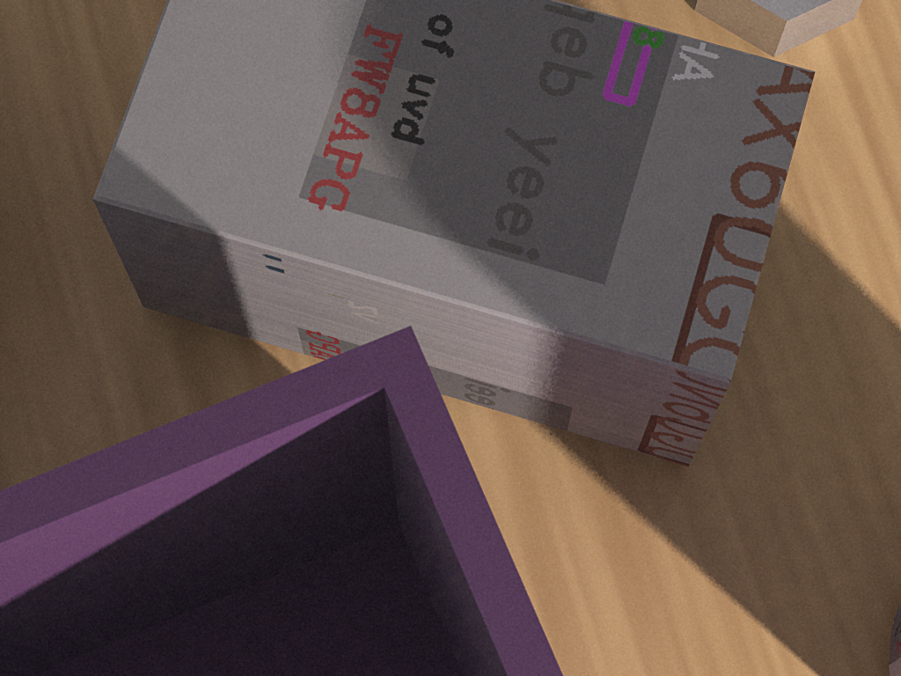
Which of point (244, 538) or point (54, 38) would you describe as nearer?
point (244, 538)

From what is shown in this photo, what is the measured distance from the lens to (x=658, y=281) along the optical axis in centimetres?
40.3

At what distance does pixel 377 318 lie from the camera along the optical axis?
428mm

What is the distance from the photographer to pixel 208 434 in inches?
13.62

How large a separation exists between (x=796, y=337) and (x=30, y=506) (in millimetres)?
202

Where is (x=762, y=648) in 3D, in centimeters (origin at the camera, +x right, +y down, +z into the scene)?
(6.9, 6.8, 45.6)

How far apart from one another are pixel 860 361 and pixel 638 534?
0.066 m

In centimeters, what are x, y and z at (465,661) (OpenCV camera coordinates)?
(0.3, 6.6, 42.5)

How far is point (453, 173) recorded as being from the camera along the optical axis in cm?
40.9

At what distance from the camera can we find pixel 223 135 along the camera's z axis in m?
0.411

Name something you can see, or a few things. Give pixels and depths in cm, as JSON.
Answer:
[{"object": "box", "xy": [463, 196], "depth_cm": 40.8}]

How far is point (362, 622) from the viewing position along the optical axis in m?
0.454

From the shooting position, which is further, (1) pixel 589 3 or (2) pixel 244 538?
(1) pixel 589 3

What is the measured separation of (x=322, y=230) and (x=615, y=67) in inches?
2.67

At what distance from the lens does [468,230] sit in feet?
1.332

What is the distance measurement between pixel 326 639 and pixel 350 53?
0.129m

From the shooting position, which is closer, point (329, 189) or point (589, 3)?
point (329, 189)

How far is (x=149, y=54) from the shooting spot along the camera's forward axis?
1.367ft
